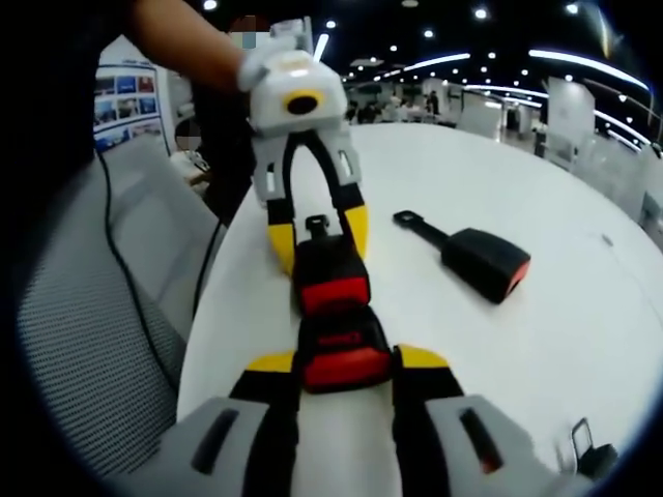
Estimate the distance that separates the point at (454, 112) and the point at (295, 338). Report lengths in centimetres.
Around 609.5 cm.

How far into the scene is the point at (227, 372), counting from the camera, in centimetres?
Around 11.9 cm.

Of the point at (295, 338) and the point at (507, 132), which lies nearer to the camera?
The point at (295, 338).

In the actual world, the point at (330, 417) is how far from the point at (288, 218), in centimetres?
Around 14.7 cm.

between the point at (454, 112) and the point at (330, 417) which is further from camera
The point at (454, 112).

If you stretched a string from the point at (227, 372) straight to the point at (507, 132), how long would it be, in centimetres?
Around 577.6 cm.

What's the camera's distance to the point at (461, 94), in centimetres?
Around 374.7 cm.

